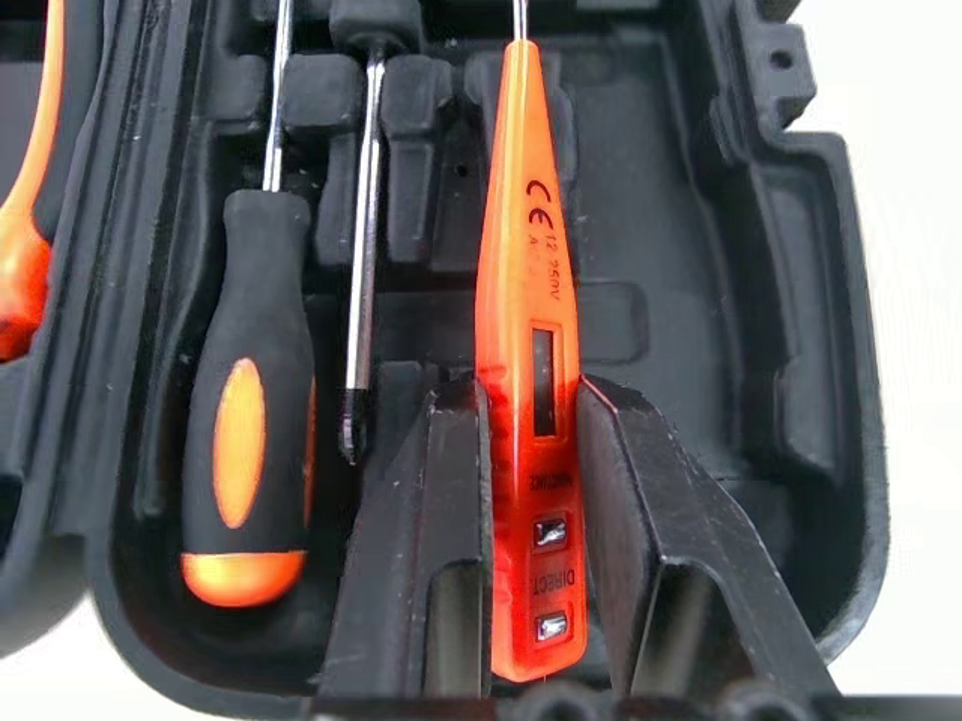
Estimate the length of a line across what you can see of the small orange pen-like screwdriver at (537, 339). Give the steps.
Real size ≈ 1.8 cm
Endpoints: (476, 342), (579, 338)
Size in pixels = √((579 - 476)² + (342 - 338)²) = 103 px
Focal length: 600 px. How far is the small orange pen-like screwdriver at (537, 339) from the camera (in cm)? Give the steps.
Distance from the camera = focal length × real size / size in pixels = 600 × 1.8 / 103 = 10.5 cm
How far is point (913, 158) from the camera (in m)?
0.15
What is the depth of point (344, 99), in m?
0.13
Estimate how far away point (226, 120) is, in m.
0.13
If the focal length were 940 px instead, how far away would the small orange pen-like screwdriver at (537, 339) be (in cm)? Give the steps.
Distance from the camera = focal length × real size / size in pixels = 940 × 1.8 / 103 = 16.4 cm
